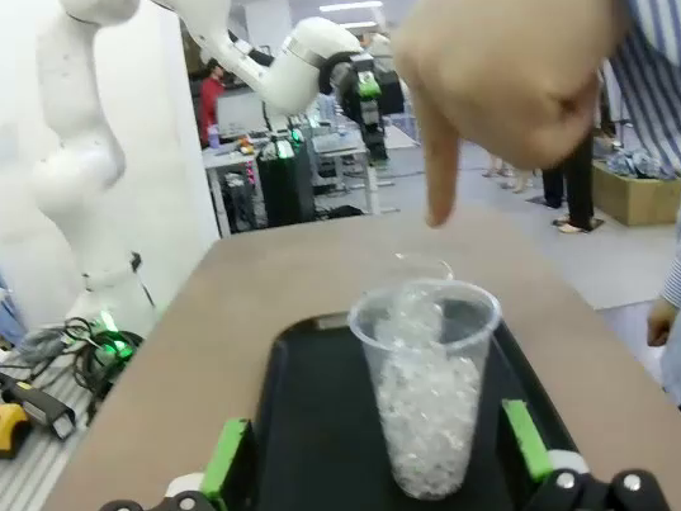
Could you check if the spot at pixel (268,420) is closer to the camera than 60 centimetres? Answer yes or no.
yes

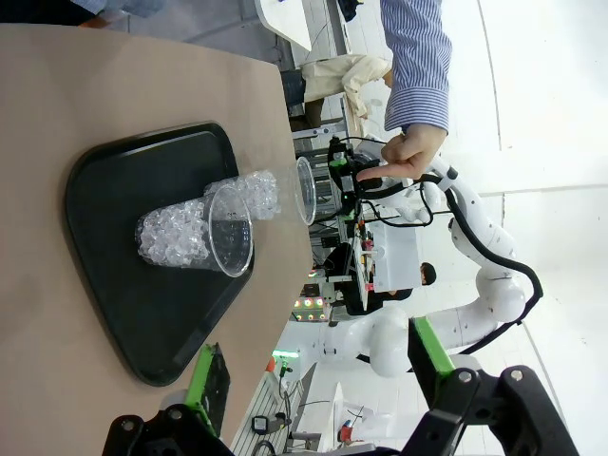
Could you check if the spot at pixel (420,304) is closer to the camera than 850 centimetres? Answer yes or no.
yes

